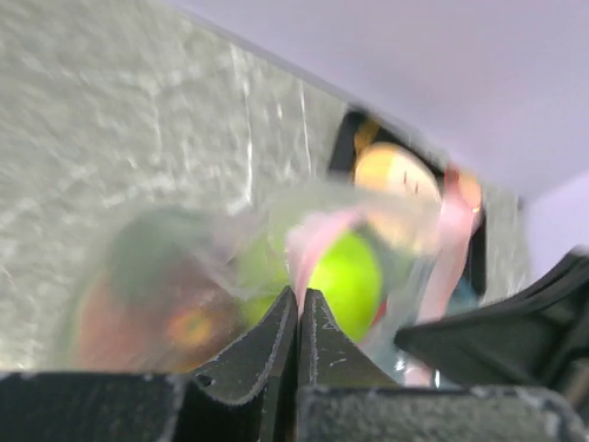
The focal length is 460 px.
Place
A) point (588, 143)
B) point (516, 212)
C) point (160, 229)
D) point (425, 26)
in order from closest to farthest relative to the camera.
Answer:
point (160, 229) < point (425, 26) < point (588, 143) < point (516, 212)

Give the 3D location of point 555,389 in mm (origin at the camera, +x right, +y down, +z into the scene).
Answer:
(133, 86, 222)

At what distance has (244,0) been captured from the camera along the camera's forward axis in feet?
2.240

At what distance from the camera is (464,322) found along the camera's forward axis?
24.8 centimetres

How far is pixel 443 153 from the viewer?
904 mm

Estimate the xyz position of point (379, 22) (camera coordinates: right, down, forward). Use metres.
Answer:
(0.127, -0.293, 0.688)

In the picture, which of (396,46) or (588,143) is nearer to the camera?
(396,46)

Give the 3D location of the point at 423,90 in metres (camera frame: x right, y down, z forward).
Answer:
(0.221, -0.224, 0.786)

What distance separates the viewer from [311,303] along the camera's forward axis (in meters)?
0.126

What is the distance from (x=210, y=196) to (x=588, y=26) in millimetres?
591

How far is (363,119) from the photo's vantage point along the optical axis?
792mm

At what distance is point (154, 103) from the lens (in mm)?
604

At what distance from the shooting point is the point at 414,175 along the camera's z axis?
81.1 centimetres

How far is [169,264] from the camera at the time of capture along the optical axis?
51.0 centimetres

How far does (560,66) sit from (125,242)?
69.2 centimetres

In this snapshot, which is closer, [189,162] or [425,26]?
[189,162]

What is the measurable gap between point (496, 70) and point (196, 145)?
0.492m

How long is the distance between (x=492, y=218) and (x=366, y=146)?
0.334m

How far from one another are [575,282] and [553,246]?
31.66 inches

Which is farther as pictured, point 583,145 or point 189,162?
point 583,145

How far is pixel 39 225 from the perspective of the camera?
46.7 centimetres

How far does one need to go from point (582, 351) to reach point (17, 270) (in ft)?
1.507

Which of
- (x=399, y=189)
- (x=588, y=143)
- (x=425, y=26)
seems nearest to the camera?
(x=425, y=26)
